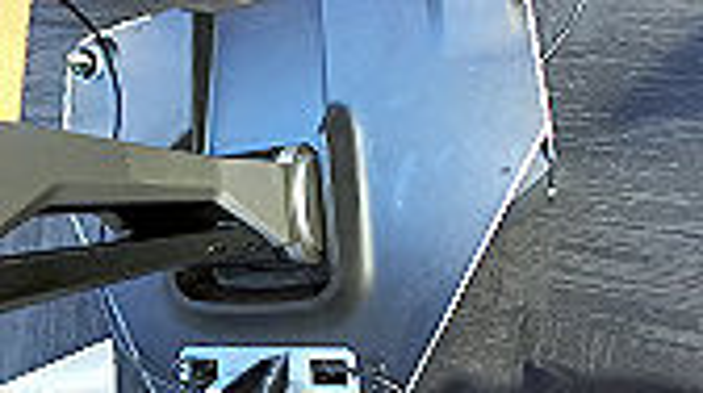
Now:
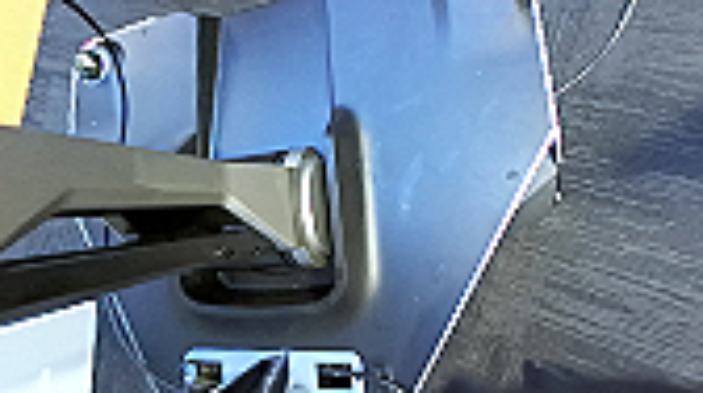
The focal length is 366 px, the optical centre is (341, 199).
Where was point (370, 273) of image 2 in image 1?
[364, 269]
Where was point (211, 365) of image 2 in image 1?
[207, 362]
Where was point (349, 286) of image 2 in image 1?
[344, 282]
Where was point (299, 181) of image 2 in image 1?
[293, 177]
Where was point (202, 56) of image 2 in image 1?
[197, 53]
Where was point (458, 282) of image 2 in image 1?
[450, 280]
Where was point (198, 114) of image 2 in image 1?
[194, 111]
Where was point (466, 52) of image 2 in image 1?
[459, 49]
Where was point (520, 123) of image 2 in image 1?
[513, 120]
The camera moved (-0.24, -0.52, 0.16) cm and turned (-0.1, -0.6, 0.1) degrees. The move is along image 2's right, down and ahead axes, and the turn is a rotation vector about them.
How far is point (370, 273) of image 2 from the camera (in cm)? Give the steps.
Same point in image 1: (364, 269)
Lens distortion: small
Without the rotation = (364, 269) rotated by (0.1, 0.6, -0.1) degrees = (368, 268)
Parallax in y = 268 - 273 = -5 px, too small to triangulate
Depth ≈ 40.5 cm
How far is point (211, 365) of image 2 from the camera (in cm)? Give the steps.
Same point in image 1: (207, 362)
Lens distortion: small
Without the rotation = (207, 362) rotated by (0.1, 0.6, -0.1) degrees = (212, 361)
Parallax in y = 361 - 365 = -4 px, too small to triangulate
Depth ≈ 44.2 cm
